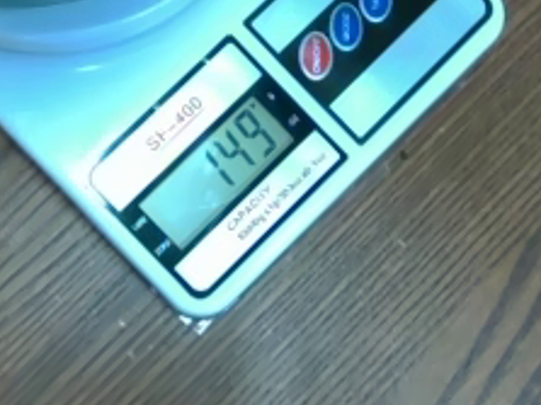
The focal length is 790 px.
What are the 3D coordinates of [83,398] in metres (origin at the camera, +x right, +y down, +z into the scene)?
(-0.062, 0.065, 0.252)

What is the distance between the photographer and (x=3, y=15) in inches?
9.12

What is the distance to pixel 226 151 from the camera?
0.836 ft

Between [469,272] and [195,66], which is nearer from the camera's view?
[195,66]

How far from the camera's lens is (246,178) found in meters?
0.255

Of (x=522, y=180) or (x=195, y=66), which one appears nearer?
(x=195, y=66)

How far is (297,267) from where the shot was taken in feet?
0.885

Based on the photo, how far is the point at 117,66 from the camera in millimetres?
252

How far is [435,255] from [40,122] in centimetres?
13.9

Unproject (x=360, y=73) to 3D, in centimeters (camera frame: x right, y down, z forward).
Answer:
(2.8, -4.2, 26.7)

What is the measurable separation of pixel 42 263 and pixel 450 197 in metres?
0.141

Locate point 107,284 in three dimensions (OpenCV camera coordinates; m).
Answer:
(-0.055, 0.028, 0.260)

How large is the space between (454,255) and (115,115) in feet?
0.407

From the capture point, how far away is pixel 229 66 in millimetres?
258

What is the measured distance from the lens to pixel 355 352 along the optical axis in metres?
0.267

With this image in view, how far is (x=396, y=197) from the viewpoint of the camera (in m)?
0.279

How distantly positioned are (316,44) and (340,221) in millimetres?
60

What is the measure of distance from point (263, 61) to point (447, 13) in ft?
0.213

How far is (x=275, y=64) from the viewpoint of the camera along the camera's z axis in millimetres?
262

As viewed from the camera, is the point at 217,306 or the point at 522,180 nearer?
the point at 217,306

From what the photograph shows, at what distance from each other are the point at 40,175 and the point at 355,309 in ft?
0.381
